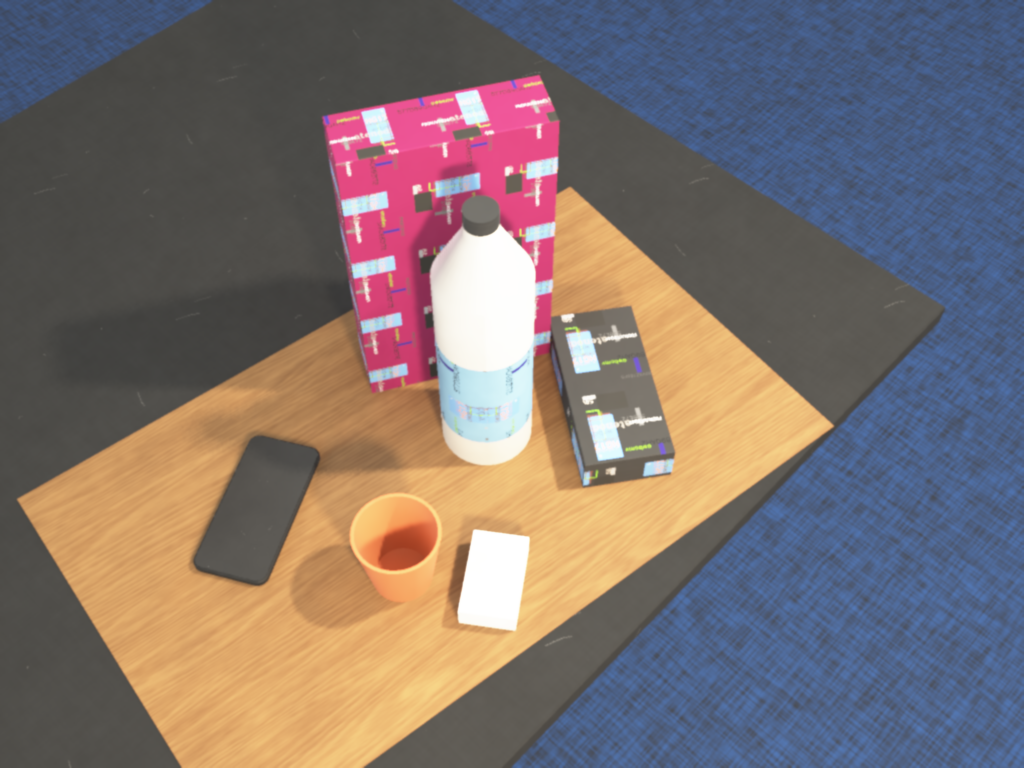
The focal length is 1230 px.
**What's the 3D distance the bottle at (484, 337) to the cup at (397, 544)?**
They're about 0.23 m apart.

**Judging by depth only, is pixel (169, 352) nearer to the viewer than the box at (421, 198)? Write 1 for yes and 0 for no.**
0

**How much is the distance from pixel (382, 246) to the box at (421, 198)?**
Straight line: 0.06 m.

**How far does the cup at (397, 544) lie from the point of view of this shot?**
Depth: 1.13 m.

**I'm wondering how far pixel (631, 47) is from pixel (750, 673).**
About 1.43 m, straight-line.

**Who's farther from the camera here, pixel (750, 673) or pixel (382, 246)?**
Pixel (750, 673), it's more distant.

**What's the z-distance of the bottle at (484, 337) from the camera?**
Maybe 1.03 m.

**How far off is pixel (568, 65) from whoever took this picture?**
2.63 m or so.

